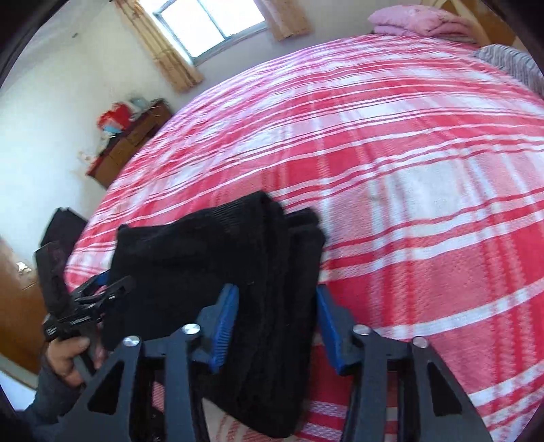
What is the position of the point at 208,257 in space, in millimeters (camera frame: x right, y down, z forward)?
(-46, 17, 144)

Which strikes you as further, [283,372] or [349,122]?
[349,122]

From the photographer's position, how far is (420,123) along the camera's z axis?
159 millimetres

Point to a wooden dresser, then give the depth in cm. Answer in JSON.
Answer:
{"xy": [132, 146], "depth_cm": 174.8}

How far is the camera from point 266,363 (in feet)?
0.323

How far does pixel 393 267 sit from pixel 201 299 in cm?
12.3

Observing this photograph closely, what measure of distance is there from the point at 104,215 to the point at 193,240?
59.7 cm

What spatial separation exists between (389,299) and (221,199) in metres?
0.201

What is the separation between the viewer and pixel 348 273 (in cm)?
11.9

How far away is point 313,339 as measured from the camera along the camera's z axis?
0.343 ft

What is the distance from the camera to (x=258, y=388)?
0.091 meters

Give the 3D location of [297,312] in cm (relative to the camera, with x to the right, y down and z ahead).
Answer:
(1.3, 4.4, 11.1)

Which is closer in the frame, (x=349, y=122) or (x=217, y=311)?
(x=217, y=311)

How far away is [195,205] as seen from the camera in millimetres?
261

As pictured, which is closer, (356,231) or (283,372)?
(283,372)

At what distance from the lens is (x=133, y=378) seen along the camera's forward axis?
0.147ft

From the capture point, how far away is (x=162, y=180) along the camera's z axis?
39.7 centimetres
